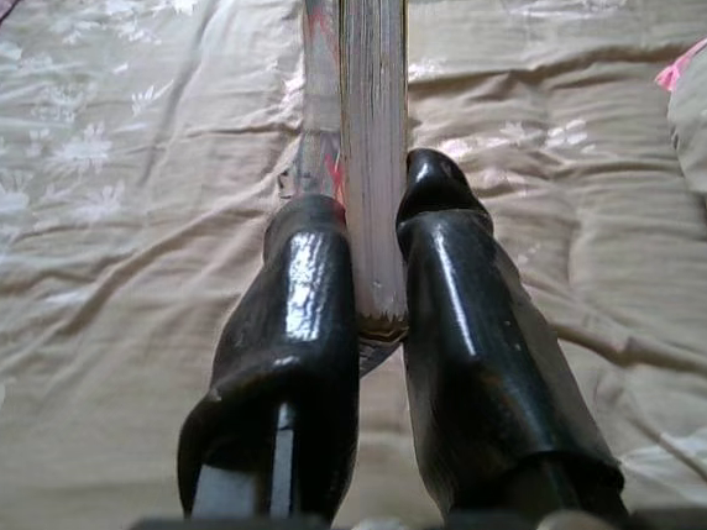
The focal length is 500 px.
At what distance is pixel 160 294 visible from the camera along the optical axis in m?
0.442

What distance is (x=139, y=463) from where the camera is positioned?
356mm

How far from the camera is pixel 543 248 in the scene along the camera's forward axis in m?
0.426

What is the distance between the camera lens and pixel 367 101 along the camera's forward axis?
0.079 metres

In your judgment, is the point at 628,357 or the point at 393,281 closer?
the point at 393,281

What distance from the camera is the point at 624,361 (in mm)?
354

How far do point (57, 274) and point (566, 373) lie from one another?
1.650 ft

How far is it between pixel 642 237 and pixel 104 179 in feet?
1.777

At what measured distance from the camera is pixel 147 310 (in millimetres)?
433

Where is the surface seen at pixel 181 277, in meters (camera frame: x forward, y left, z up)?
(0.451, 0.159, -0.011)

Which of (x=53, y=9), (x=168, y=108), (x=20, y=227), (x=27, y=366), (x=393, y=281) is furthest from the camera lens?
(x=53, y=9)

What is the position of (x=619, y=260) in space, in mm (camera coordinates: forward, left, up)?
(409, -223, 4)

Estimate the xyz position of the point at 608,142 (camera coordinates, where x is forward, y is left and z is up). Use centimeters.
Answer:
(48.9, -25.5, 12.3)

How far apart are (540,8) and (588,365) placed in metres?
0.495

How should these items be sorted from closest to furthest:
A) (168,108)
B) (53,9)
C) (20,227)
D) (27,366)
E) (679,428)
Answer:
(679,428) → (27,366) → (20,227) → (168,108) → (53,9)

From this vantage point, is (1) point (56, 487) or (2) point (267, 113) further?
(2) point (267, 113)

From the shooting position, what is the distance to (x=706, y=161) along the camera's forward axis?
39.9cm

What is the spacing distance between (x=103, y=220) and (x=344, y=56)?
0.498m

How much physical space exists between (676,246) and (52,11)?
0.928 m

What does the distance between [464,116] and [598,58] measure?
17.8 centimetres

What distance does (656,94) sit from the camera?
0.515 meters

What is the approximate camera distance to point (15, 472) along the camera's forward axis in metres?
0.362
